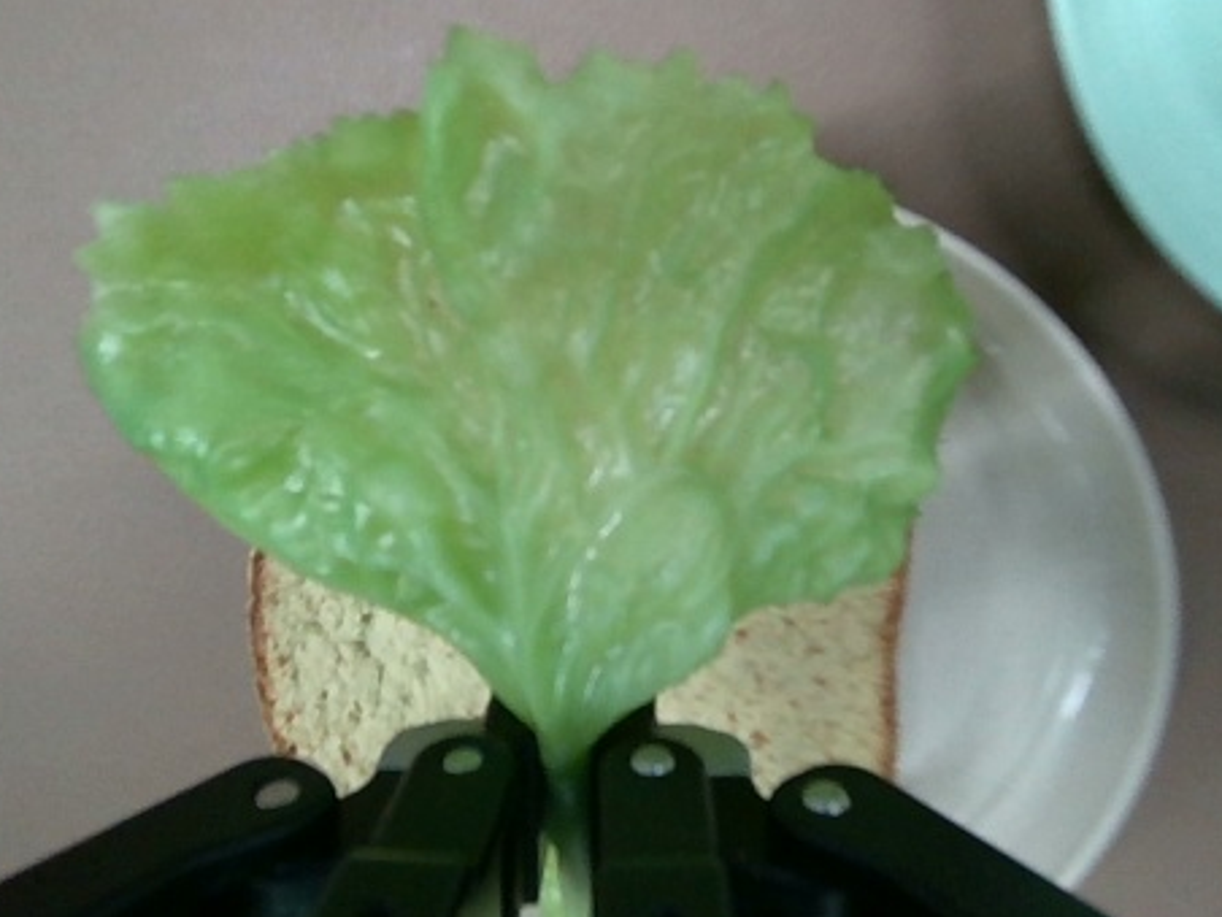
How much jaw opening does the lettuce leaf located at (531, 396) require? Report lengths in cm. Digits only.
Answer: 8.3
If you measured from the camera, would the bread slice located at (801, 691) or the lettuce leaf located at (531, 396) be closer?
Answer: lettuce leaf
